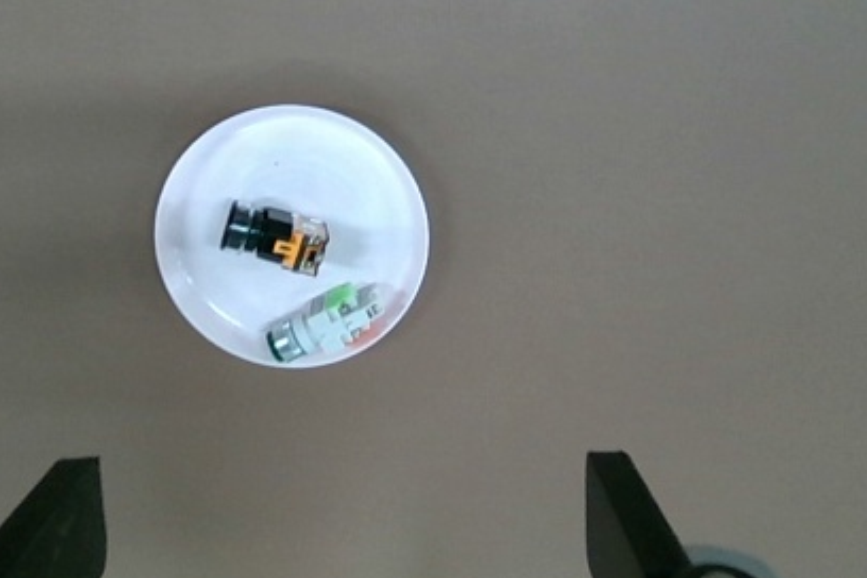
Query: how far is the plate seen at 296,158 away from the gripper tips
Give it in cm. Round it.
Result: 41 cm
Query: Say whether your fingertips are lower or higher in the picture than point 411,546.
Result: higher
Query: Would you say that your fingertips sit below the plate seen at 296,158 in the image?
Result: yes
